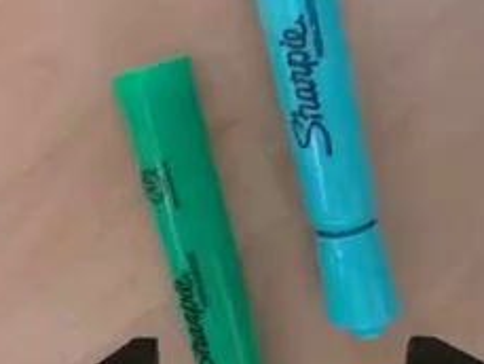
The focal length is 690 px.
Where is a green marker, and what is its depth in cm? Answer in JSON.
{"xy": [203, 337], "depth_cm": 17.6}
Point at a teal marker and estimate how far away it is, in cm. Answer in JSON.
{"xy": [309, 94], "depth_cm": 15.2}
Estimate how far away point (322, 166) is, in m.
0.158
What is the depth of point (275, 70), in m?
0.155
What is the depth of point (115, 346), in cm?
18.7
